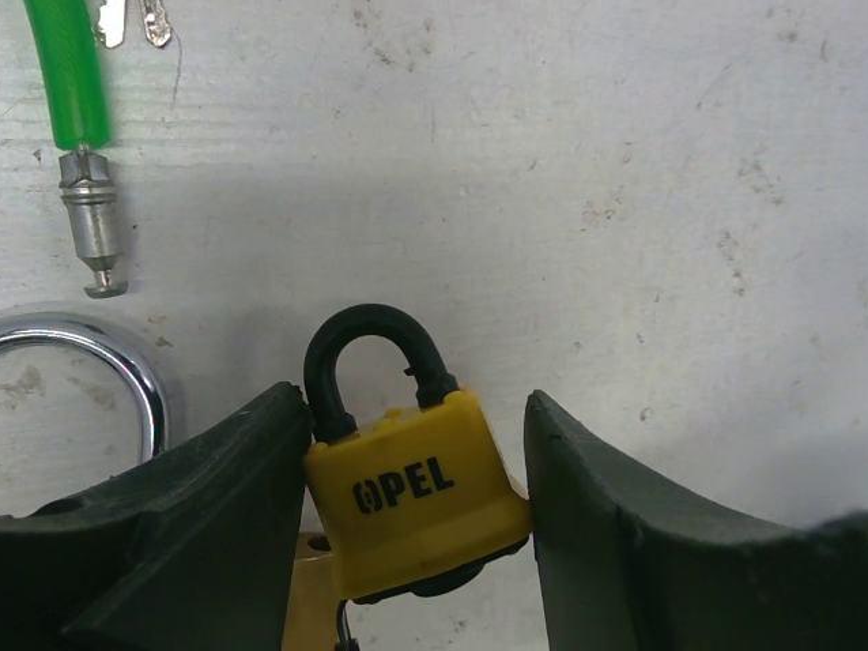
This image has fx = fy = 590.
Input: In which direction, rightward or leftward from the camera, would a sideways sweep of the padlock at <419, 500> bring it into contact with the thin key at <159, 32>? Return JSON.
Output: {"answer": "leftward"}
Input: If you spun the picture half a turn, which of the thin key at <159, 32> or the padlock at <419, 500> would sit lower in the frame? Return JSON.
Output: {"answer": "the thin key"}
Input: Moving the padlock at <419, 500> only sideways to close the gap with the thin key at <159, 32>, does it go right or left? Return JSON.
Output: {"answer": "left"}
